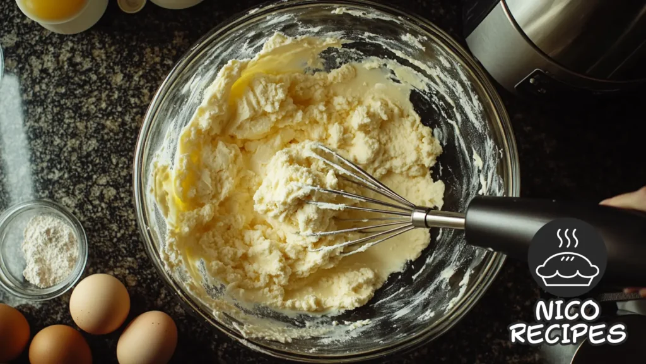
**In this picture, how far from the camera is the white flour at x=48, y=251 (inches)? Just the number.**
21.3

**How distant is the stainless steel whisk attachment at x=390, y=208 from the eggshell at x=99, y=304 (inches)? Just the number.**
9.0

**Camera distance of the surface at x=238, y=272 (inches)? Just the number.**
20.4

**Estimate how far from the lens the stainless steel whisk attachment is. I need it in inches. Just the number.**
21.2

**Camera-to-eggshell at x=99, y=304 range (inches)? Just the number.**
20.1

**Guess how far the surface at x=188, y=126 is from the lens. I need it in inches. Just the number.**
19.9

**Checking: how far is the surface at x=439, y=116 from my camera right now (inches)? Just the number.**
21.6

